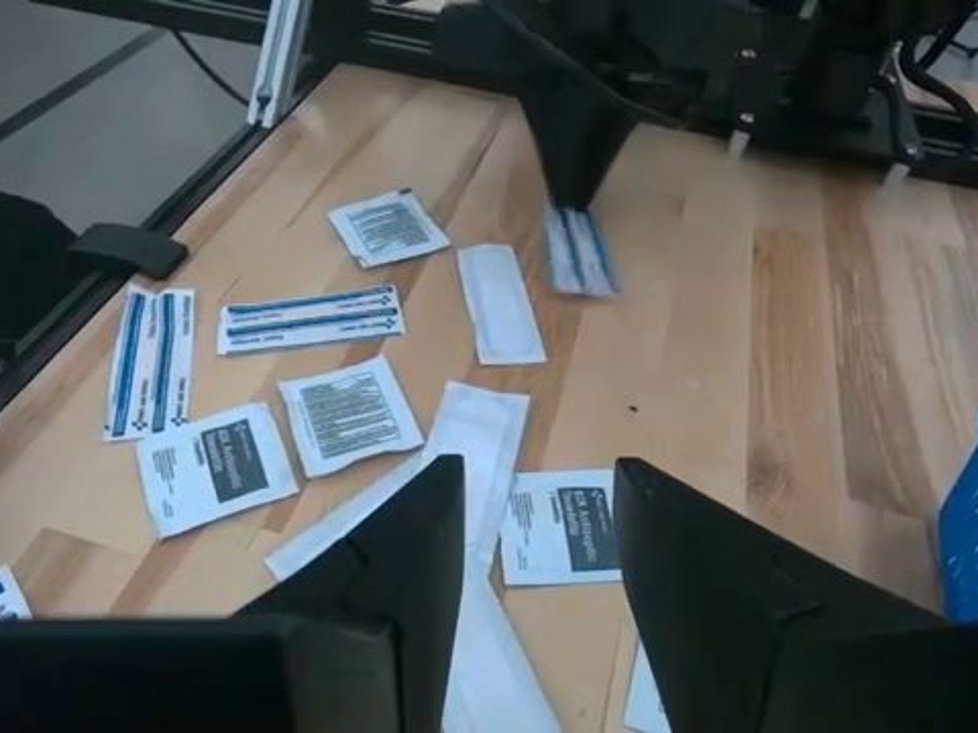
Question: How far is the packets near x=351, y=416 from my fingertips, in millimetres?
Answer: 196mm

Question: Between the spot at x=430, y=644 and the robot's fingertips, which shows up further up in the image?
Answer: the robot's fingertips

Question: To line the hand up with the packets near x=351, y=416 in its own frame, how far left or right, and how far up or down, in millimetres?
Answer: 67mm left; 67mm down

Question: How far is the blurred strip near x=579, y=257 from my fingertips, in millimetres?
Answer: 284mm

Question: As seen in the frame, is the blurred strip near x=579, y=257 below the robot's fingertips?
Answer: no

